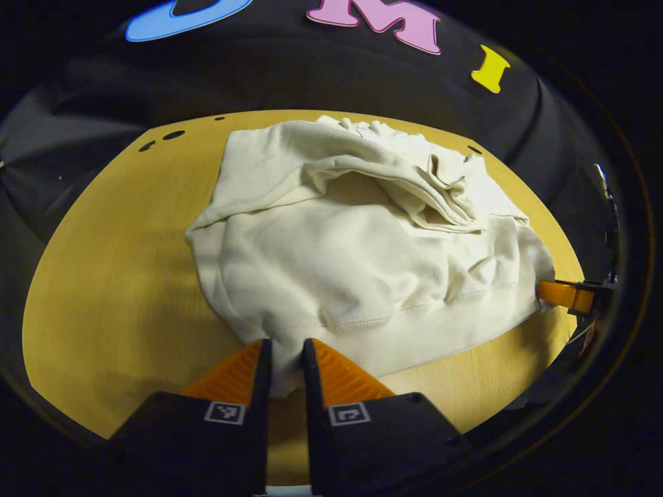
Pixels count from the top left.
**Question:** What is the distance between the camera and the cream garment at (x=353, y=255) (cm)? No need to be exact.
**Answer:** Roughly 17 cm

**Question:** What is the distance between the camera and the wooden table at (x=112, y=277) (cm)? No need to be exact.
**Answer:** Roughly 13 cm

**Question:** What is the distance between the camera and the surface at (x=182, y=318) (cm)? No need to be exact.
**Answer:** Roughly 13 cm

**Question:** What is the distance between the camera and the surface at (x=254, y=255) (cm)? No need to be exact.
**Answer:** Roughly 16 cm

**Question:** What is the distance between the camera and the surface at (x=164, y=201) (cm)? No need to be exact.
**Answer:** Roughly 21 cm

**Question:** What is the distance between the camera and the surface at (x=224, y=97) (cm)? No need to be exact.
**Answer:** Roughly 39 cm

